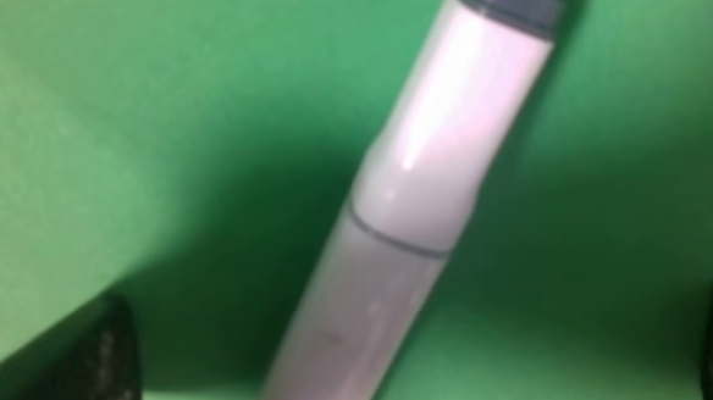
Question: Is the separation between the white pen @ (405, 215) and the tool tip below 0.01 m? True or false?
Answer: False.

